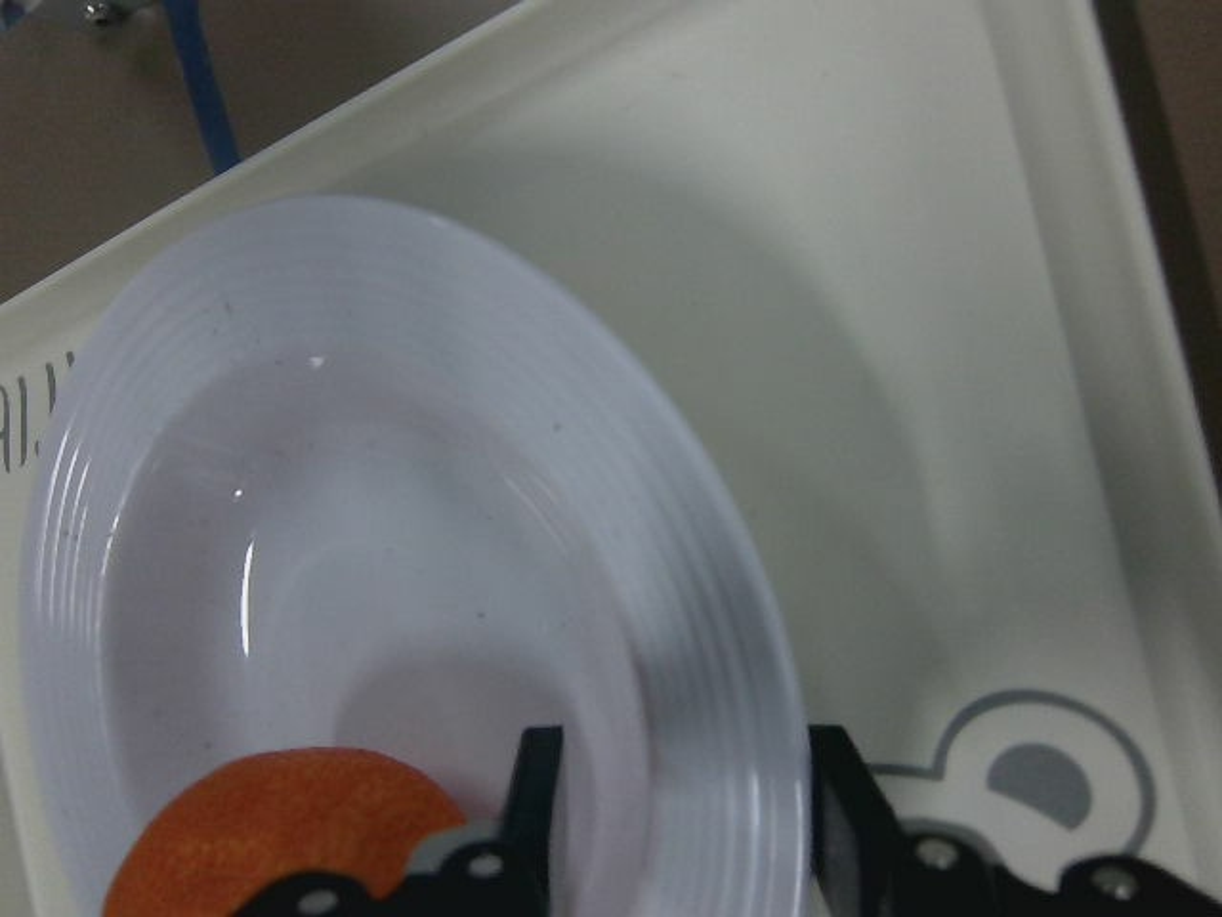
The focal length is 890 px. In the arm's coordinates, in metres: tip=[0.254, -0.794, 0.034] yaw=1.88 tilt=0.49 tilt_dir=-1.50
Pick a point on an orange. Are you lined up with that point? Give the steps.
Orange: pixel (270, 816)
Spot straight below the gripper: (696, 768)
Gap right in the image: about -0.072 m
Gap up in the image: about -0.008 m
Image right, in the arm's axes = (cos(yaw), sin(yaw)) = (cos(1.88), sin(1.88)) = (-0.304, 0.953)
Image up, in the arm's axes = (-sin(yaw), cos(yaw)) = (-0.953, -0.304)
Move = gap right * image right + gap up * image up = -0.072 * (-0.304, 0.953) + (-0.008) * (-0.953, -0.304) = (0.030, -0.066) m
Target = tip + move = (0.254, -0.794) + (0.030, -0.066) = (0.284, -0.860) m
Length of the move = sqrt(0.030^2 + (-0.066)^2) = 0.072 m
Lined up (within 0.02 m)? 0.072 >= 0.02, so no
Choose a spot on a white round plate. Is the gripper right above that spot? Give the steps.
White round plate: pixel (367, 497)
Spot straight below the gripper: (696, 768)
Gap right in the image: about -0.092 m
Gap up in the image: about 0.050 m
Image right, in the arm's axes = (cos(yaw), sin(yaw)) = (cos(1.88), sin(1.88)) = (-0.304, 0.953)
Image up, in the arm's axes = (-sin(yaw), cos(yaw)) = (-0.953, -0.304)
Move = gap right * image right + gap up * image up = -0.092 * (-0.304, 0.953) + 0.050 * (-0.953, -0.304) = (-0.020, -0.103) m
Target = tip + move = (0.254, -0.794) + (-0.020, -0.103) = (0.234, -0.897) m
Length of the move = sqrt((-0.020)^2 + (-0.103)^2) = 0.105 m
Lined up (within 0.02 m)? 0.105 >= 0.02, so no
